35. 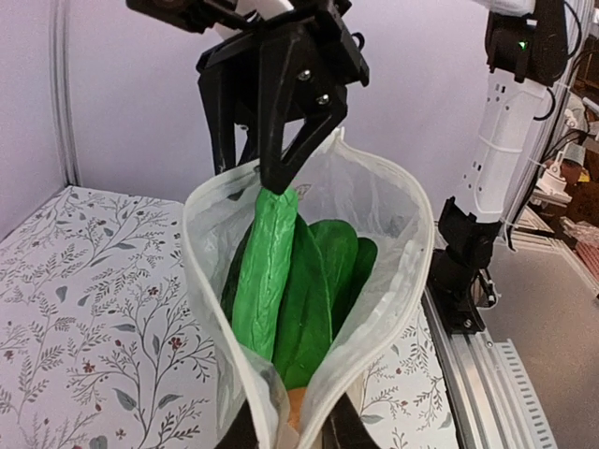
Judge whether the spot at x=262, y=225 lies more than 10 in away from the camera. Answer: Nope
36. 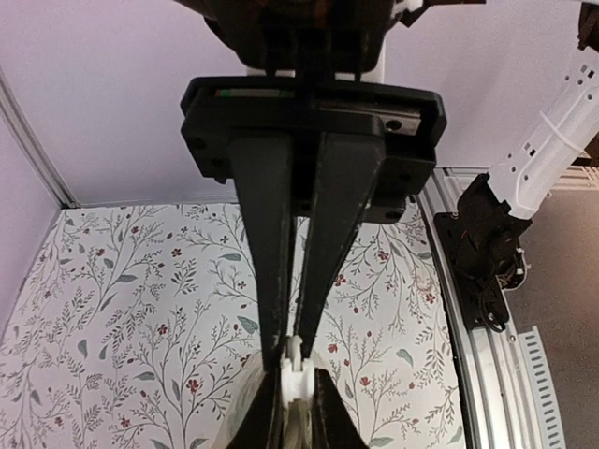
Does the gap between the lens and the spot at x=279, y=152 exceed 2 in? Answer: Yep
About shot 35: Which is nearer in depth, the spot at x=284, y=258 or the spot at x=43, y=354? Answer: The spot at x=284, y=258
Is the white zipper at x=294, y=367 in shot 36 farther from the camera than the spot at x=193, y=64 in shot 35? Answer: Nope
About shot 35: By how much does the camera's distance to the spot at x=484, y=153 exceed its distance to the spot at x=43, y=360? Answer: ~3.6 in
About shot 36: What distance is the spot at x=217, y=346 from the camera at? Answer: ~14.6 in
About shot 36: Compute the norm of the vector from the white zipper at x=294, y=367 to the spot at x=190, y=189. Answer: ~22.0 in
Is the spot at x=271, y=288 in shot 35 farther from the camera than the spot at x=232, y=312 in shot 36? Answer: Nope
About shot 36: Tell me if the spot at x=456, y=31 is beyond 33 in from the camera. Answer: Nope
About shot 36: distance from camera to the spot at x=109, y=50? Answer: ~14.8 in
